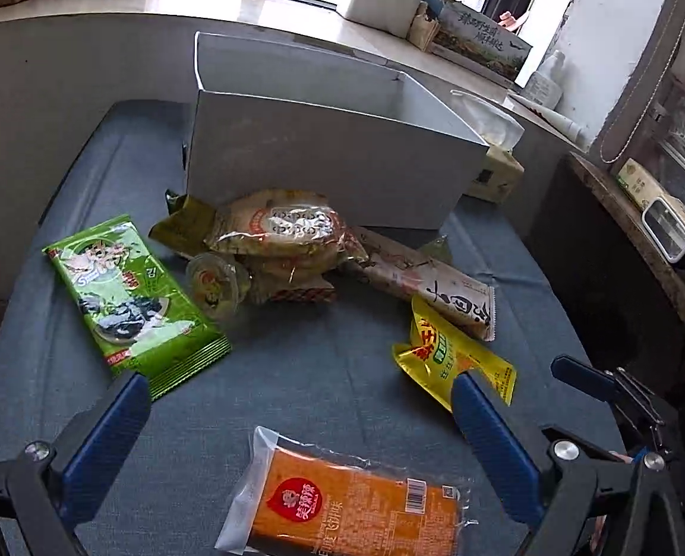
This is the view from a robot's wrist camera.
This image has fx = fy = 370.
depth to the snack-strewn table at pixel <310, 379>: 9 in
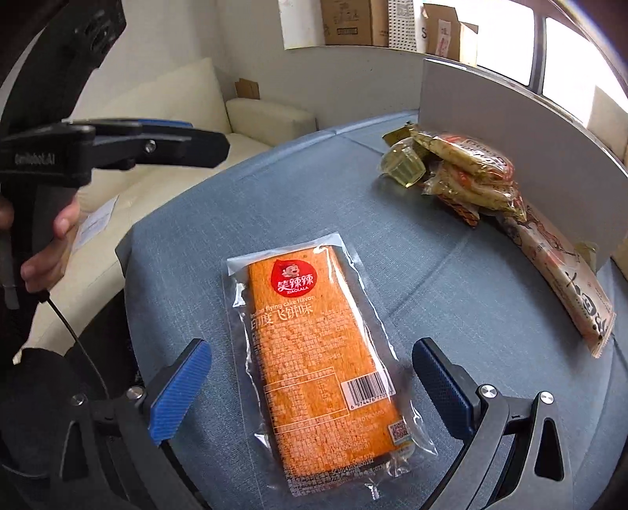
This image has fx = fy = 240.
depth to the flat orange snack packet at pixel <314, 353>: 4 in
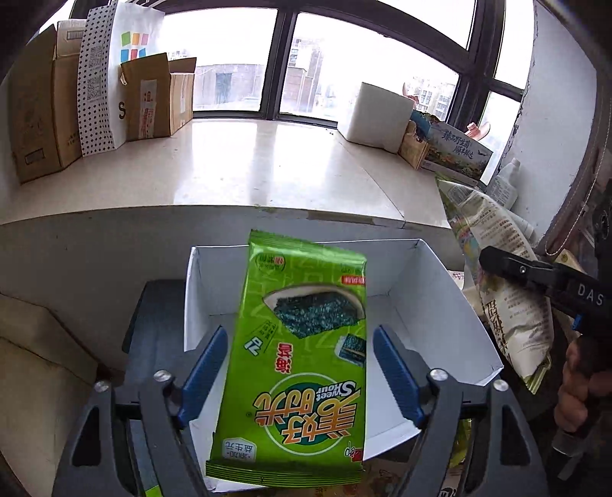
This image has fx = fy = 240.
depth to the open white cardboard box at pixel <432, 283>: 11 in
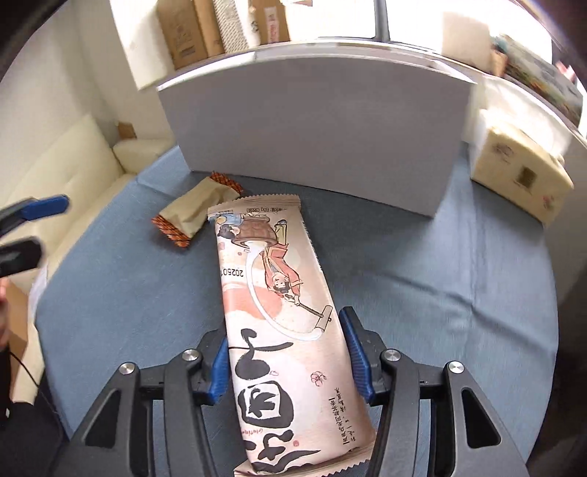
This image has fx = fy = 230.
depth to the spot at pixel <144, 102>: 23 in
